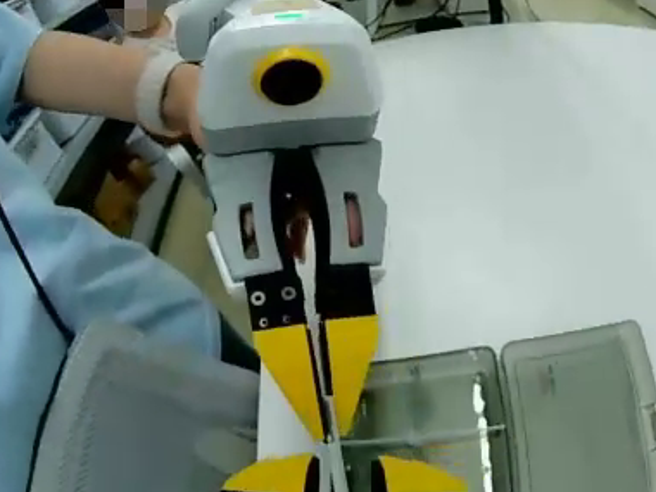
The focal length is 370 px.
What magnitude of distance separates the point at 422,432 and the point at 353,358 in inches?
5.84

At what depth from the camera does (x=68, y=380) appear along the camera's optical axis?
0.637ft

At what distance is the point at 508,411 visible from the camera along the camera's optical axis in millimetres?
188

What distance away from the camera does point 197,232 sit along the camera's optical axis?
66.02 inches

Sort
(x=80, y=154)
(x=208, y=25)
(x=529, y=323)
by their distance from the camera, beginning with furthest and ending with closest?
(x=80, y=154) > (x=529, y=323) > (x=208, y=25)

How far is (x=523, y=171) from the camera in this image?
34.1cm

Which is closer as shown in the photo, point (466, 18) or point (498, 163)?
point (498, 163)

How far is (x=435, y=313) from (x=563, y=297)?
111 millimetres

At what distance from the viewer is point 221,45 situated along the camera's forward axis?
108 mm

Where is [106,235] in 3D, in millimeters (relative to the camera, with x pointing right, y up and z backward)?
(-192, 15, -276)

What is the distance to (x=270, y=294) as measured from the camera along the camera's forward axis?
5.48 inches

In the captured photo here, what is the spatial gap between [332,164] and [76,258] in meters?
0.202

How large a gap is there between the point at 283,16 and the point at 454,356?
211mm

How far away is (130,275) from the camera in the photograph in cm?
28.5

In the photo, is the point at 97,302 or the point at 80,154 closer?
the point at 97,302

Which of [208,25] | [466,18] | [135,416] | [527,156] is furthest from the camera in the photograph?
[466,18]

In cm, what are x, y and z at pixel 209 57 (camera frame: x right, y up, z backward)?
(-4.2, 6.8, -11.3)

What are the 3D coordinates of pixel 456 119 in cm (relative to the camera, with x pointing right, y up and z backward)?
(15.8, 16.3, -42.1)

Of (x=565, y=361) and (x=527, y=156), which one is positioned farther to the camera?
(x=527, y=156)

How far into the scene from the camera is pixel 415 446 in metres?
0.228

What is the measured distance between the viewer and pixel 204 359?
0.280 meters

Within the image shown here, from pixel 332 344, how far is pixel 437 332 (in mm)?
170

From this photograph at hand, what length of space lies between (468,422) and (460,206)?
204 mm
